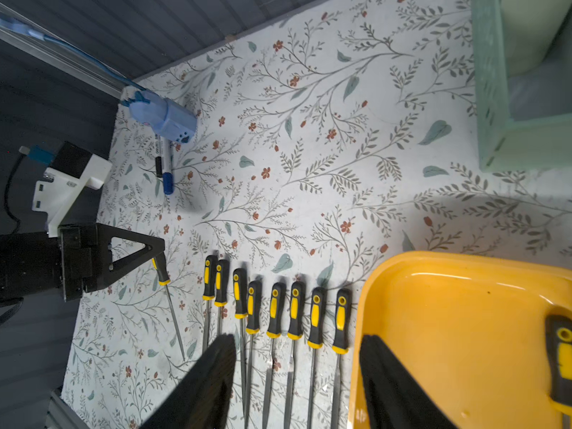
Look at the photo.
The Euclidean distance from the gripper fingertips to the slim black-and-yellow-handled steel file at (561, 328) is 22 cm.
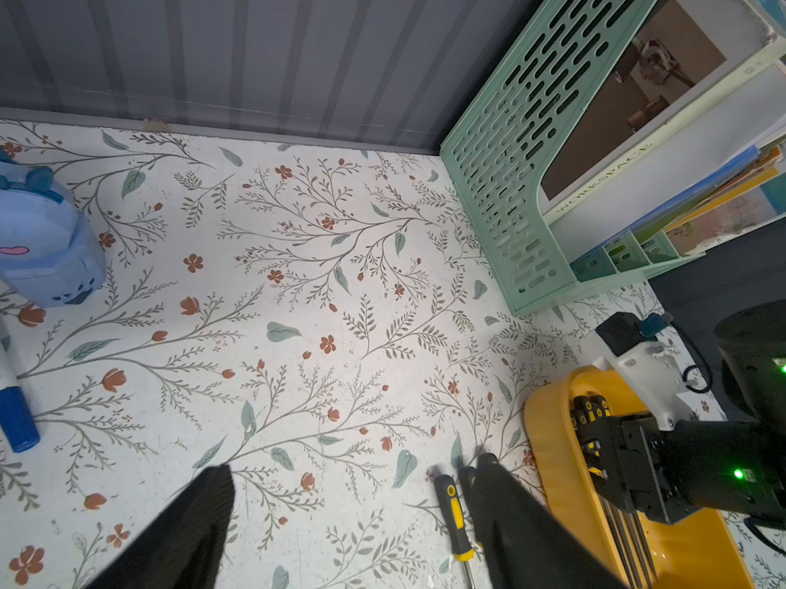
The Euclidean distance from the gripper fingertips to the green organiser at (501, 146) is 41 cm.
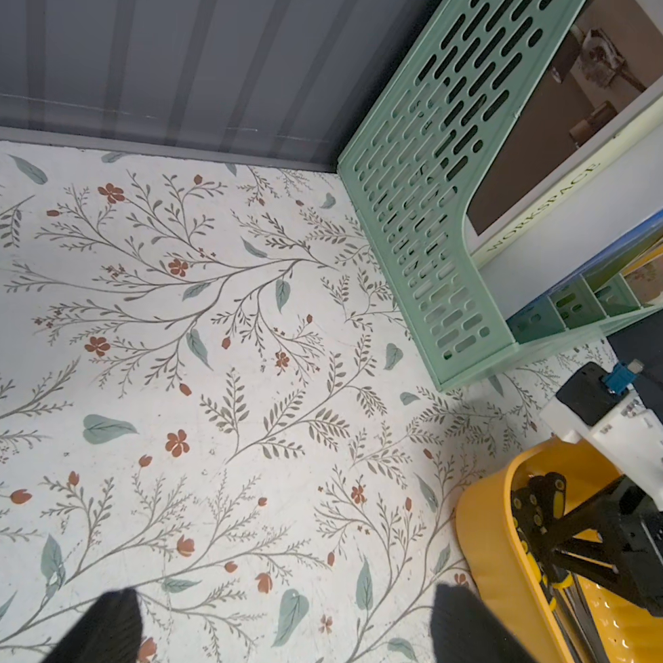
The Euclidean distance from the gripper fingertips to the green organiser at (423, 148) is 39 cm.
